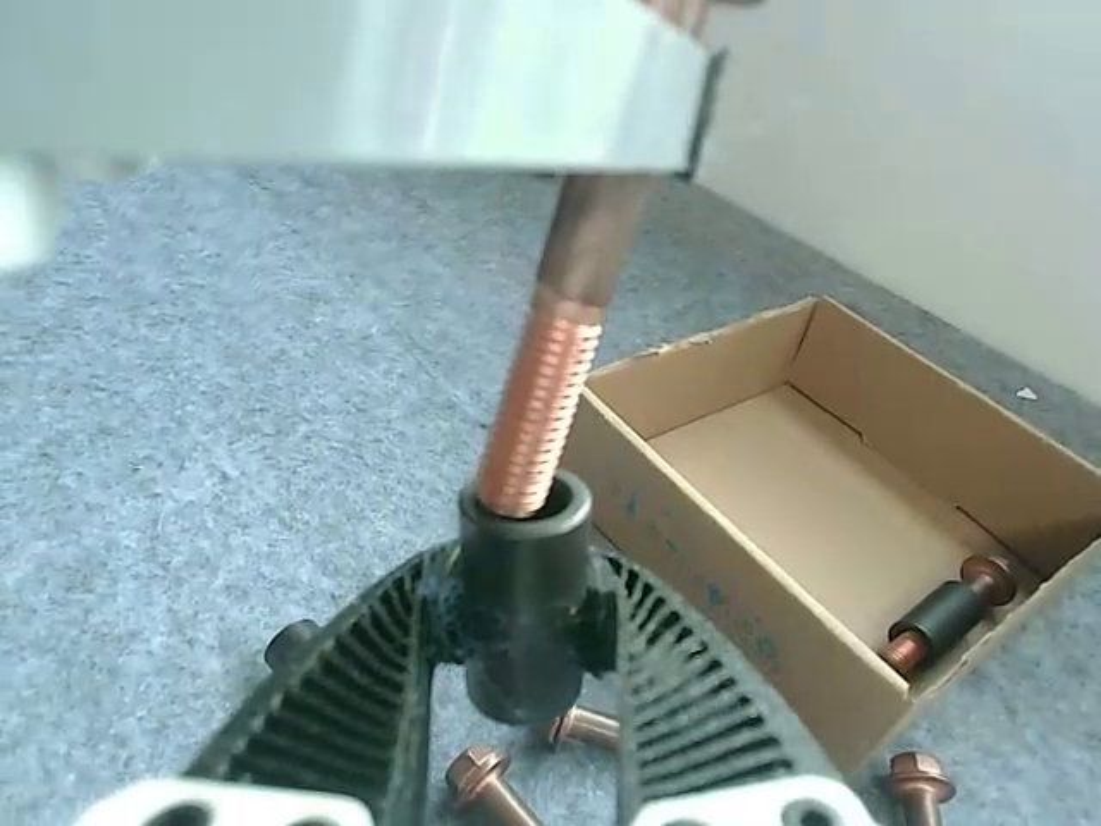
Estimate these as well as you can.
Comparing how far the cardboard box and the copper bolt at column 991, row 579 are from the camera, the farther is the cardboard box.
